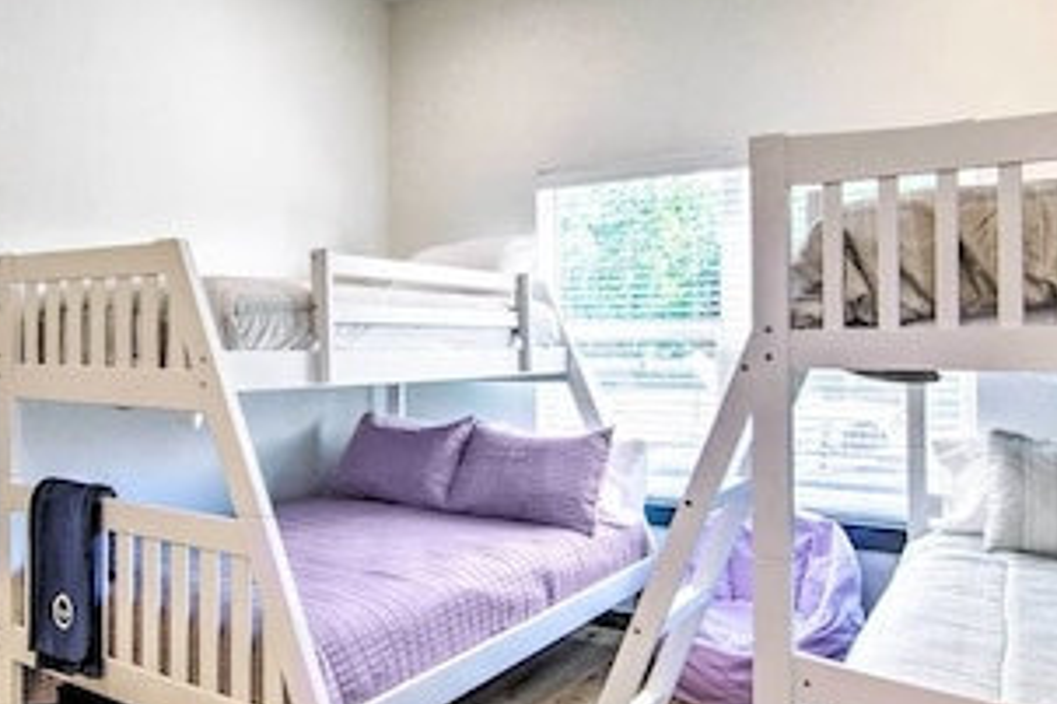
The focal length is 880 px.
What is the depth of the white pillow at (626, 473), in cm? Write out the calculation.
Endpoints: (631, 436), (619, 525)
Real size ≈ 33.8 cm
Apparent size = √((631 - 619)² + (525 - 436)²) = 90 px
Distance = focal length × real size / apparent size = 880 × 33.8 / 90 = 330.5 cm
